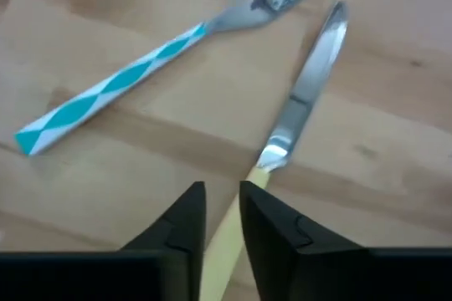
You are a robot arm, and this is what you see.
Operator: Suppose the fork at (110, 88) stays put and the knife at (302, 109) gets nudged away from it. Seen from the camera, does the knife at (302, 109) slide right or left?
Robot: right
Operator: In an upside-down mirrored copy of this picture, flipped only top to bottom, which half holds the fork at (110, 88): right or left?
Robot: left
